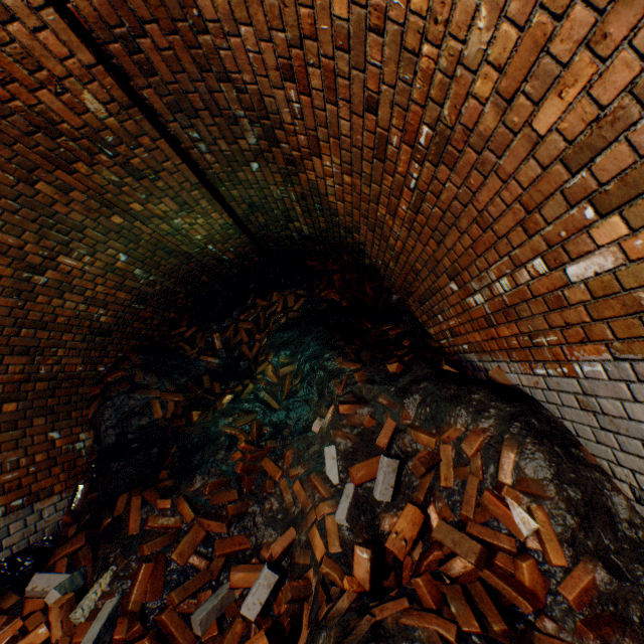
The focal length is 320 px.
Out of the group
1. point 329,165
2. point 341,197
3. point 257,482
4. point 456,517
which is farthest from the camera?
point 341,197

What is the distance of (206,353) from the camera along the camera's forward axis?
518cm

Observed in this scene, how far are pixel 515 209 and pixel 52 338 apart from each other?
4.43 metres

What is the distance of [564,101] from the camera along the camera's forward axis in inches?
42.4

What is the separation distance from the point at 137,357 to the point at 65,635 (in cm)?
312

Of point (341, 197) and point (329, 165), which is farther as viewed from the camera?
point (341, 197)

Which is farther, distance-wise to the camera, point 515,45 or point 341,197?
point 341,197

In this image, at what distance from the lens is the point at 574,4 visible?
898 millimetres

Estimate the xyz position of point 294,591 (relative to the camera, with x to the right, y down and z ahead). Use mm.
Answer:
(-186, 1814, 2170)

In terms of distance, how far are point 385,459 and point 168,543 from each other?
5.97ft

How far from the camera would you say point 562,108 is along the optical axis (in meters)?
1.09

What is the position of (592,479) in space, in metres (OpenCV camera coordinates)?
(1.43, 0.83, 1.71)

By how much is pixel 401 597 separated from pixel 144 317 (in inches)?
182

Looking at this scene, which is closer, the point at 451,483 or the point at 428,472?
the point at 451,483

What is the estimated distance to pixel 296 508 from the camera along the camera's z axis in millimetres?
2732

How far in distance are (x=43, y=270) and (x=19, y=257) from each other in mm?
265

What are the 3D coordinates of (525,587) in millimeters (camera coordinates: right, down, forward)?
(1127, 1466, 1780)

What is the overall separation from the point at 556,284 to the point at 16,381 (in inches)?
181

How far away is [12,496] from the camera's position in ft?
9.99

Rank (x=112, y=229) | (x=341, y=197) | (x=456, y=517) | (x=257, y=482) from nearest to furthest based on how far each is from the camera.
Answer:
1. (x=456, y=517)
2. (x=257, y=482)
3. (x=341, y=197)
4. (x=112, y=229)

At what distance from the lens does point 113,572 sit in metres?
2.34

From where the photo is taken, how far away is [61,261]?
3.23 metres

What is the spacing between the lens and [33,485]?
3254mm
